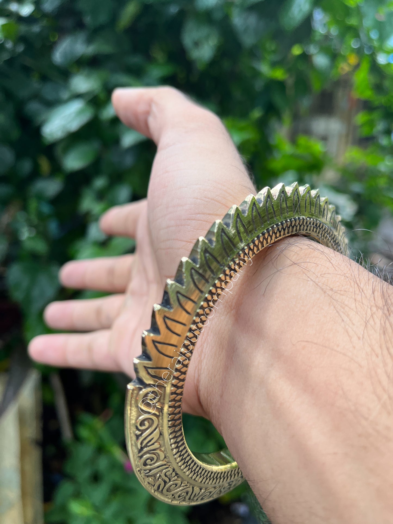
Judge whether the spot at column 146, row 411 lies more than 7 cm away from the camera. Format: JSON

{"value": true}

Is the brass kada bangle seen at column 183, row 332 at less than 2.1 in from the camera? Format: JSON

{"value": false}

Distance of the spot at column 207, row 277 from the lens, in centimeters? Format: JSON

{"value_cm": 12.1}

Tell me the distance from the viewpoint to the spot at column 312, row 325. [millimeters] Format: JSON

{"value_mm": 125}

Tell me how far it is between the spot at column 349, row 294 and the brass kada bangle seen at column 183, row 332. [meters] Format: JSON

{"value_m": 0.045}

